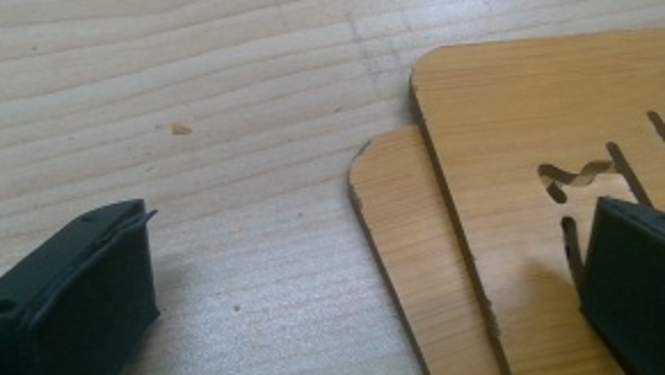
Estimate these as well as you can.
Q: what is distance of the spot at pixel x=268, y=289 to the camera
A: Around 4.1 inches
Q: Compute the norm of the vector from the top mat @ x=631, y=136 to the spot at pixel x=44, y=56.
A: Around 5.9 inches
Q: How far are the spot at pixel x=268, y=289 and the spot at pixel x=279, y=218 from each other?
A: Around 0.7 inches
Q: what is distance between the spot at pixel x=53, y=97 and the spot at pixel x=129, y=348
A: Around 3.0 inches
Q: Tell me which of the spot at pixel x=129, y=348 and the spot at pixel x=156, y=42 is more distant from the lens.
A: The spot at pixel x=156, y=42
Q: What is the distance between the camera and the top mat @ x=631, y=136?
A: Around 4.8 inches
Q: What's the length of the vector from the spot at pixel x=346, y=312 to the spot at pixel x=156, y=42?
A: Around 3.5 inches
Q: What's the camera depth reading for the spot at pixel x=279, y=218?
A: Around 4.4 inches
